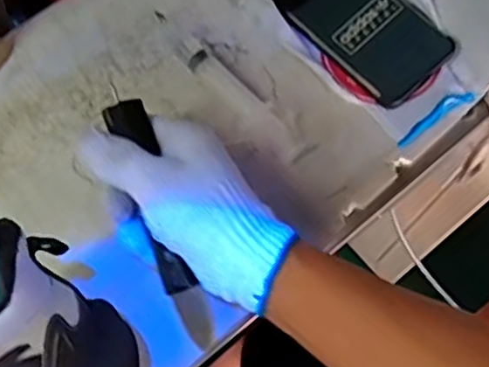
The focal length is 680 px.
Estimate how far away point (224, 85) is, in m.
0.522
